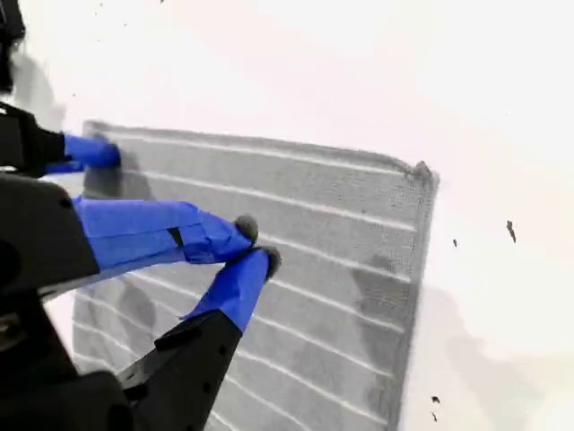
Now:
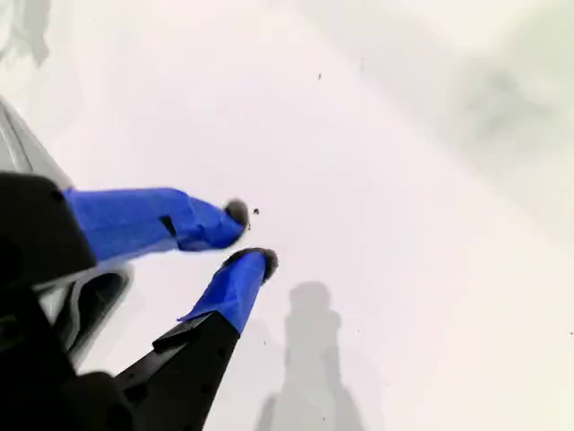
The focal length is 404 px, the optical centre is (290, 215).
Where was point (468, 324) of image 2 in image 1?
out of view
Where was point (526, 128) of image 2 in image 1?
out of view
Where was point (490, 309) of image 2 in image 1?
out of view
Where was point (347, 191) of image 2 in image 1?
[521, 372]
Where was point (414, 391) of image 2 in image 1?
out of view
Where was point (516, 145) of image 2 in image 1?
out of view
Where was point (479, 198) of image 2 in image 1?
out of view
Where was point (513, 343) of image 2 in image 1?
out of view
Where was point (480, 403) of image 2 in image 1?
out of view
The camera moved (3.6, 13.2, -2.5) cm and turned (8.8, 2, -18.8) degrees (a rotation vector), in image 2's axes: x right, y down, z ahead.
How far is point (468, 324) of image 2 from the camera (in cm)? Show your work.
In image 1: out of view, so can't triangulate
Estimated depth ≈ 15.2 cm
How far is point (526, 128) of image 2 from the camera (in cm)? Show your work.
In image 1: out of view, so can't triangulate
Estimated depth ≈ 16.2 cm
